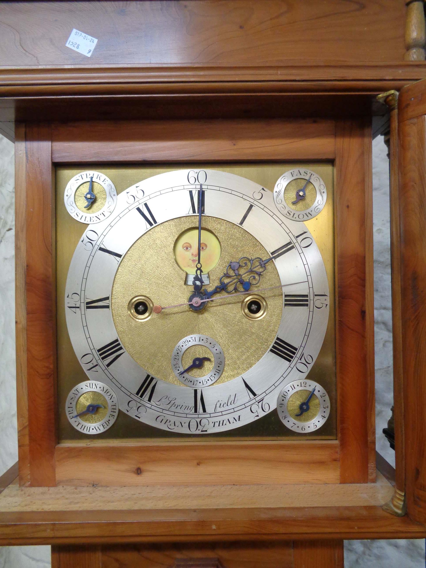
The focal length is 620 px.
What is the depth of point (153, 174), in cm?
63.1
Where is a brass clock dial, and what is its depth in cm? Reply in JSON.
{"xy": [174, 308], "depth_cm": 62.6}
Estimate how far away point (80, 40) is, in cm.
56.8
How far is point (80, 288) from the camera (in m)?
0.627
